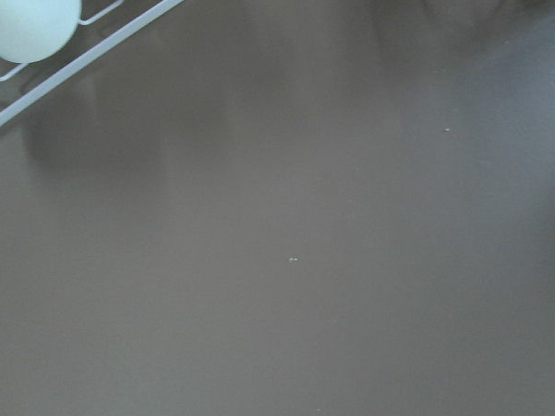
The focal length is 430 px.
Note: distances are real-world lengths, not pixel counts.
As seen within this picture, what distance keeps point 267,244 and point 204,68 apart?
16.2 centimetres

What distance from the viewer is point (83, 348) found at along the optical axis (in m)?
0.36

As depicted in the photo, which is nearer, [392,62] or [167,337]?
[167,337]

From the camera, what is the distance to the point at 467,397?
378mm

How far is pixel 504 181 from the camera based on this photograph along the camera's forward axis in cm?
38.9

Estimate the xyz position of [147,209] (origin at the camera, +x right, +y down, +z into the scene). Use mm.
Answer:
(-110, 2, 367)

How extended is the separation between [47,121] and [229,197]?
0.543 feet

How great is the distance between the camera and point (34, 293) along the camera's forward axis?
35.8cm

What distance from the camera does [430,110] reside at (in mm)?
388

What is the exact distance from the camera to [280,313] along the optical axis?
1.214 feet

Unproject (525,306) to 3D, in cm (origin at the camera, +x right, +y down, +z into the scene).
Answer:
(22.4, 8.8, 38.5)

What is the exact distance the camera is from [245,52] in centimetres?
37.9

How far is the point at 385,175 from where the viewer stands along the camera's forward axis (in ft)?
1.25

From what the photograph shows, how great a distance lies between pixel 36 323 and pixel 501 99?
0.45 m

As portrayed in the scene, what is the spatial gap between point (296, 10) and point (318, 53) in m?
0.04

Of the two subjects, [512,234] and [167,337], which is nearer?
[167,337]

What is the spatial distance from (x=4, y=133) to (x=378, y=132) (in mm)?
320

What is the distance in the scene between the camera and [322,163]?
37.9 centimetres

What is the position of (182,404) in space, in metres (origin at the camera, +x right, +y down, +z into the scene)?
(-0.080, 0.165, 0.361)

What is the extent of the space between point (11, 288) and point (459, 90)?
42.3 centimetres

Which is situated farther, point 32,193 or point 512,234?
point 512,234
